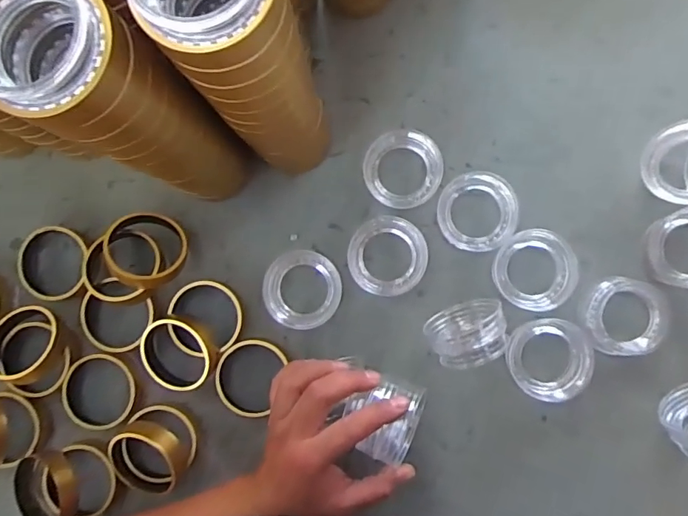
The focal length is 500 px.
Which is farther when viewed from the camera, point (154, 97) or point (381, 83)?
point (381, 83)

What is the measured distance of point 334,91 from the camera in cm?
47.3

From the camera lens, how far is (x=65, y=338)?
46.3 cm

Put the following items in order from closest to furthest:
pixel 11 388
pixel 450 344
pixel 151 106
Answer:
pixel 151 106
pixel 450 344
pixel 11 388

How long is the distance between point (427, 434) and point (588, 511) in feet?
0.524

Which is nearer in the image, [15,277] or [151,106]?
[151,106]

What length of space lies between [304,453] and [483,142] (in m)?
0.317

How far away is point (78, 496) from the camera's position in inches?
17.86

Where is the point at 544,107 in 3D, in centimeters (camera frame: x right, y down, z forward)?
(19.0, -14.2, 46.9)

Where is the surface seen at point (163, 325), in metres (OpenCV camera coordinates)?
(-0.166, 0.062, 0.455)

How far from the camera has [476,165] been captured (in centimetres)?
46.4

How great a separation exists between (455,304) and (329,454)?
172 millimetres

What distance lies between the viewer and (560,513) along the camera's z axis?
0.449 metres

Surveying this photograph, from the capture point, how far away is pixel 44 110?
22.0 centimetres

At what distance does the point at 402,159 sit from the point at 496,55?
0.136 metres

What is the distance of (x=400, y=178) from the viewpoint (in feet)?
1.527

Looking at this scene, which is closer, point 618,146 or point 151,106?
point 151,106

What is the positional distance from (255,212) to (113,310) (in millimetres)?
173

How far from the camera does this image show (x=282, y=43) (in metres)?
0.253

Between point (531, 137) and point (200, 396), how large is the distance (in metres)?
0.396

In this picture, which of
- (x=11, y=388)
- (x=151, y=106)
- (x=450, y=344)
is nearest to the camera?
(x=151, y=106)

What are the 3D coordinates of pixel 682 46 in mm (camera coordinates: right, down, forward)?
(314, -197, 461)

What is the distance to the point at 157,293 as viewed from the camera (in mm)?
467
